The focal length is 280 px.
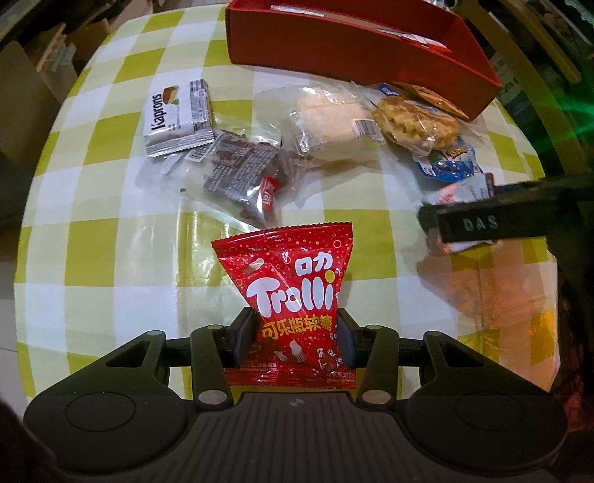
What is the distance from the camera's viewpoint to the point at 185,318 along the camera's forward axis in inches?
6.97

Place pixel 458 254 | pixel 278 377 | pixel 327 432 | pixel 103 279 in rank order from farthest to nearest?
pixel 458 254 > pixel 103 279 > pixel 278 377 > pixel 327 432

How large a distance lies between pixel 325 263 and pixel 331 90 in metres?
0.140

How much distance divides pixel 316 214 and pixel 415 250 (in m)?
0.084

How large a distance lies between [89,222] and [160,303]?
9.6 centimetres

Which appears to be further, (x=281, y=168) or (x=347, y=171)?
(x=347, y=171)

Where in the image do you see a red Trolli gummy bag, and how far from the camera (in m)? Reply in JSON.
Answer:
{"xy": [293, 290], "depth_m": 0.140}

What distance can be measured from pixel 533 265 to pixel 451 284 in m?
0.131

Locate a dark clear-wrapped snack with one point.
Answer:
(245, 175)

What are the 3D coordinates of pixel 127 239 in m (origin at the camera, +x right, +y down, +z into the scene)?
(-0.128, -0.009, 0.184)

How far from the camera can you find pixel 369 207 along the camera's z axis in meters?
0.212

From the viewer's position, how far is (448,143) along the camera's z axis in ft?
0.647

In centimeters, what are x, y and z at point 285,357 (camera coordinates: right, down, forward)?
(-0.5, 5.3, 13.2)

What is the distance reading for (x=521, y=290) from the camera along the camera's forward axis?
0.212 m

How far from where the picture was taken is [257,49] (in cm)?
21.4

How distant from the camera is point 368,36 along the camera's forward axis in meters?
0.184

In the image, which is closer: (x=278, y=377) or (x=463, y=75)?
(x=278, y=377)

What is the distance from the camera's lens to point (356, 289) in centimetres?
19.6

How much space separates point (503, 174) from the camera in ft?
0.789
